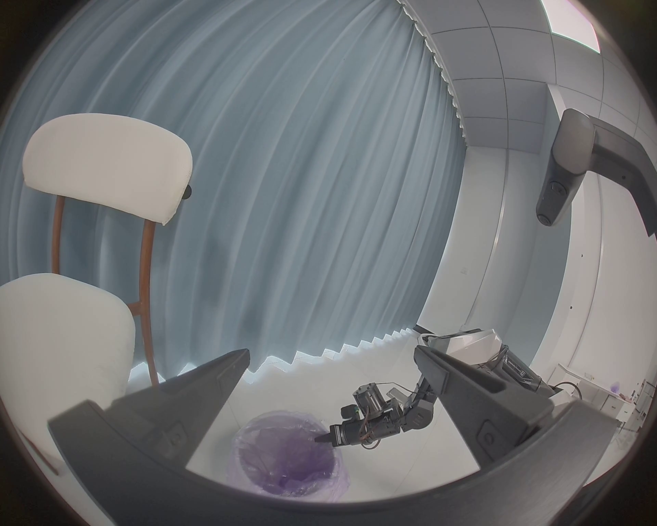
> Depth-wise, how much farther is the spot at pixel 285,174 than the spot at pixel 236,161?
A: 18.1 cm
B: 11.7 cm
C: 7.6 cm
B
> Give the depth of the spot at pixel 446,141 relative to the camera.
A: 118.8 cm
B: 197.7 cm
A
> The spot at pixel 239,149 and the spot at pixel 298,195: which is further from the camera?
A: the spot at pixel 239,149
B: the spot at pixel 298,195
B
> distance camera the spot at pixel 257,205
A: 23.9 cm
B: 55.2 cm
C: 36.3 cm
B
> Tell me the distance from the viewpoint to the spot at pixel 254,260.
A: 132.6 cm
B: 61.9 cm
B
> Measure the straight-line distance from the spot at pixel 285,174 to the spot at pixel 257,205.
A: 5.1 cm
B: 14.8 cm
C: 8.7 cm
B
